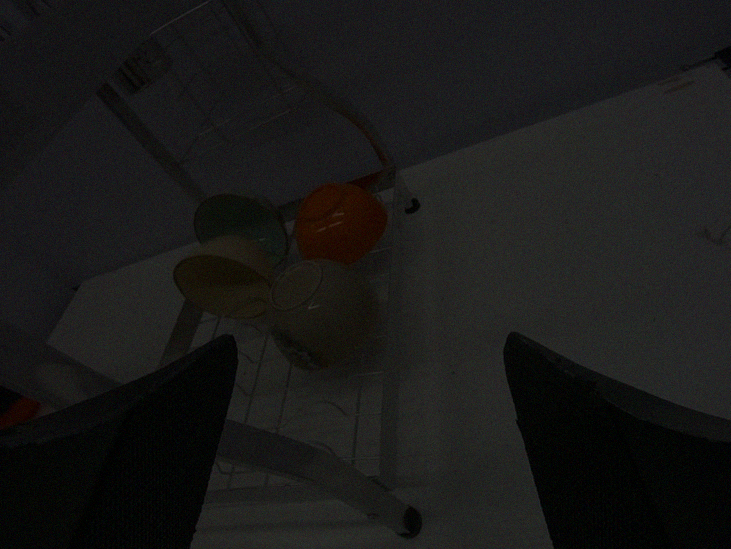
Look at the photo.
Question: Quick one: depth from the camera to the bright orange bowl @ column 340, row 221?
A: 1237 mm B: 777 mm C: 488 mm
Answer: C

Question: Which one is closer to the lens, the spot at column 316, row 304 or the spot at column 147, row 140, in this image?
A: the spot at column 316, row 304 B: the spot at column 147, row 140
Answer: A

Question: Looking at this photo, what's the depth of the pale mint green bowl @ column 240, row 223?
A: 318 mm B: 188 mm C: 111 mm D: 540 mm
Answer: D

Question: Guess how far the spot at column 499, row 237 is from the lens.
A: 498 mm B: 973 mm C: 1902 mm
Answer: A

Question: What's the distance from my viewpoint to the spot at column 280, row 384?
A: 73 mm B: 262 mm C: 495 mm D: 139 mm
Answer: C

